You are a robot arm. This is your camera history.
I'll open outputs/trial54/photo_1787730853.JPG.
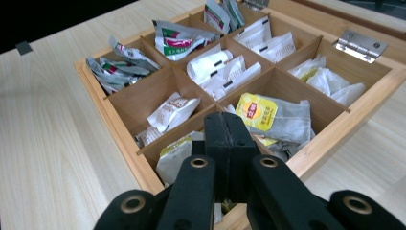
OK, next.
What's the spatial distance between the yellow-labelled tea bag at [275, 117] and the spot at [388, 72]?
approximately 0.108 metres

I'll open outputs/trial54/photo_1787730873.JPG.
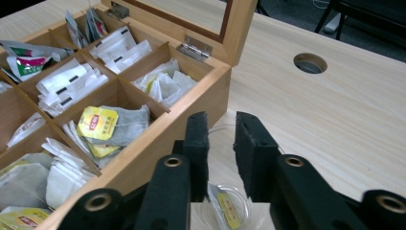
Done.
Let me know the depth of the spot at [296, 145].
approximately 0.237 metres

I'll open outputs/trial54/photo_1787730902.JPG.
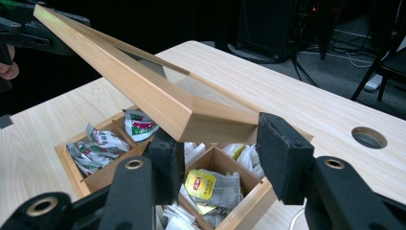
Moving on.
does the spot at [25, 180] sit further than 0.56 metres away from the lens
no

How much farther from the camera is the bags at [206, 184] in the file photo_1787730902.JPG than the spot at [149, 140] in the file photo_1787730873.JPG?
0.072 metres

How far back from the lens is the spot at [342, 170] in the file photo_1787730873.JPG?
approximately 0.217 metres

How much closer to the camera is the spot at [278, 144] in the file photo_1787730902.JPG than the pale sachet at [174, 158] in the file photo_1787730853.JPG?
0.080 metres

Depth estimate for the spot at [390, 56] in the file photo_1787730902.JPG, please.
approximately 0.970 metres

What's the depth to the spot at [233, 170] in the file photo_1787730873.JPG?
approximately 0.223 metres

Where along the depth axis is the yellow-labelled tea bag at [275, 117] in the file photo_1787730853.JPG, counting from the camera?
approximately 0.173 metres

